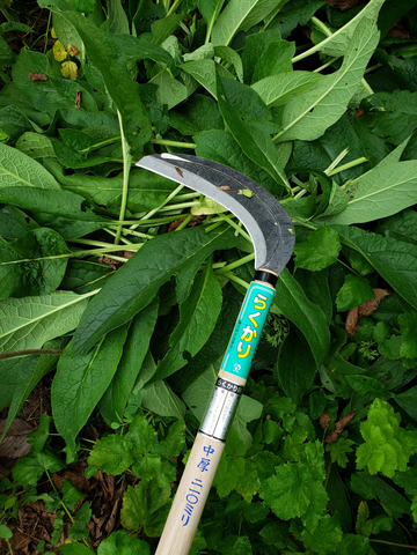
Taking 200 centimetres as the threshold, is the withered leaf @ (364, 310) beyond it from the camera? (yes/no) -> No.
Is the broad green leaf @ (148, 279) further back in the scene than the blue handle grip? (yes/no) -> Yes.
the depth at the curved sickle blade? -> Somewhere near 53.4 centimetres.
How far off is pixel (412, 68) from whoever took this picture? -> Roughly 70.7 centimetres.
depth of the plant stem @ (124, 176) -> Its depth is about 62.3 centimetres.
